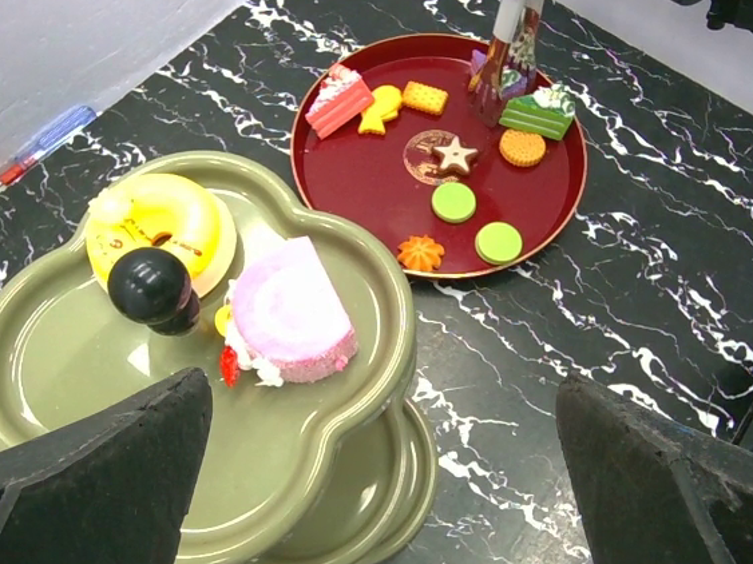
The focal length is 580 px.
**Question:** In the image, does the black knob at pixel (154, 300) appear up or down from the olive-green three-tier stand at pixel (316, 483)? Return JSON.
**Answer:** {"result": "up"}

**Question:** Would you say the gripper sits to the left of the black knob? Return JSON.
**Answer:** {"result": false}

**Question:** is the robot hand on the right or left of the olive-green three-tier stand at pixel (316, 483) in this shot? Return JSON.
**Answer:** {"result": "right"}

